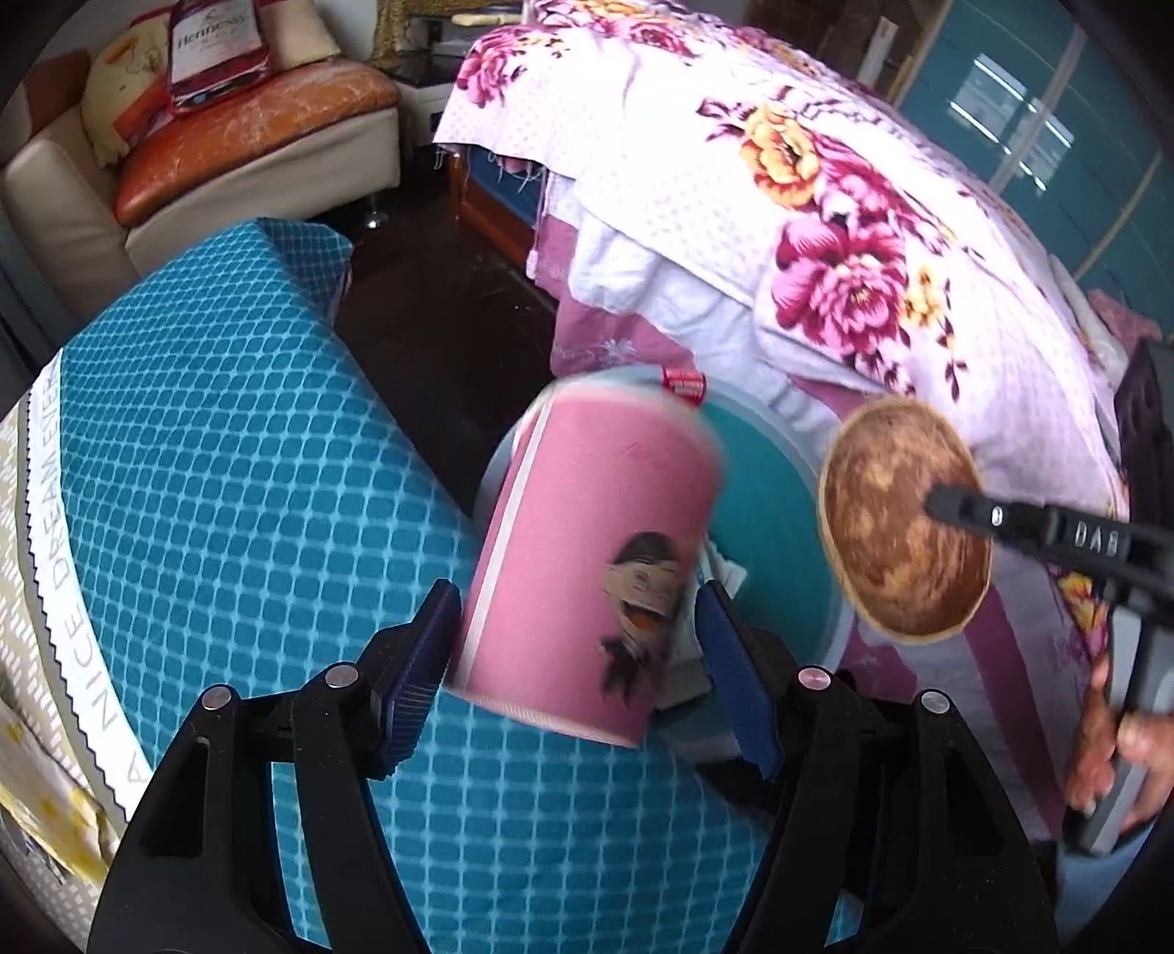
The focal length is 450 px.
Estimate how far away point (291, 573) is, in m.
0.146
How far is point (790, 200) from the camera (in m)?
0.265
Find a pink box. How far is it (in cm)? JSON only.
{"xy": [613, 481], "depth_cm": 10.0}
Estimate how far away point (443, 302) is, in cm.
91.5
